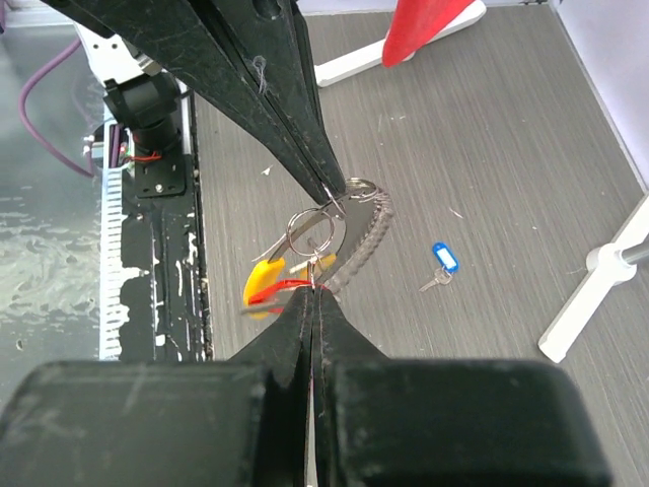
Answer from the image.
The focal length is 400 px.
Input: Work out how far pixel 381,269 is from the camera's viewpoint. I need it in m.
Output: 0.560 m
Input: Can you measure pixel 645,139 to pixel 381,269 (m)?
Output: 0.506 m
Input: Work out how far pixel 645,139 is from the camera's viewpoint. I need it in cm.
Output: 65.1 cm
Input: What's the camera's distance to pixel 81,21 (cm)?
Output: 11.5 cm
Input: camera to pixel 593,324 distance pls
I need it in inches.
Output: 21.9 in
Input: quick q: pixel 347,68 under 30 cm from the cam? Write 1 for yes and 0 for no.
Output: 0
